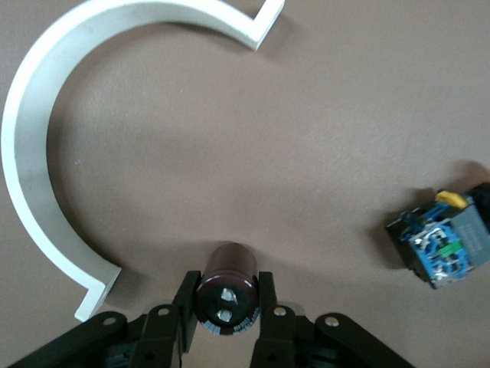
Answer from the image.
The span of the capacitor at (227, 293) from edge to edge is 27mm.
